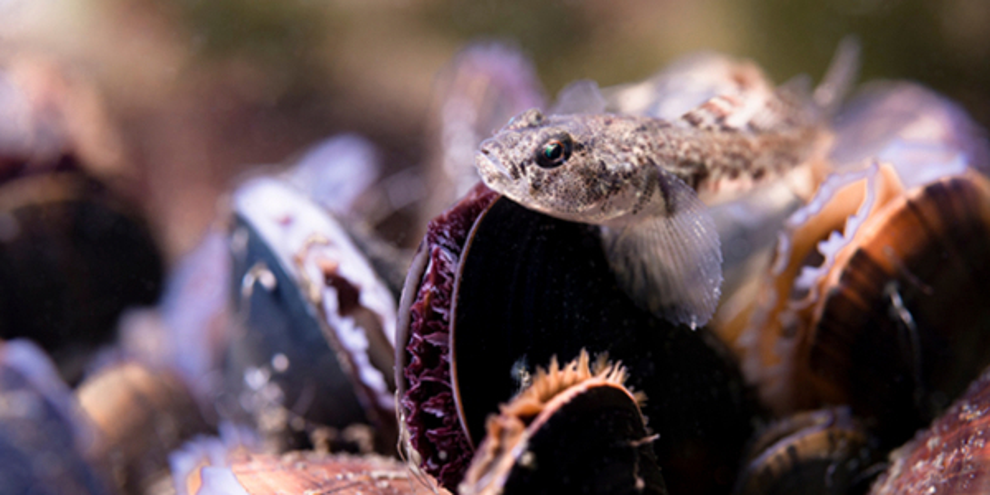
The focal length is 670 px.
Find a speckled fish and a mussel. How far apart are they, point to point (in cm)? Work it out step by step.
Speckled fish: pixel (660, 177), depth ≈ 9.3 cm
Mussel: pixel (307, 322), depth ≈ 10.9 cm
Offset across the image ≈ 5.8 cm
Depth offset = 10.9 − 9.3 = 1.6 cm
Straight-line distance = √(offset across the image² + depth offset²) = √(5.8² + 1.6²) = 6.0 cm
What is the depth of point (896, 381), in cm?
10.8
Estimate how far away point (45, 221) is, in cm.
14.7
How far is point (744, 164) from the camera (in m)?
0.11
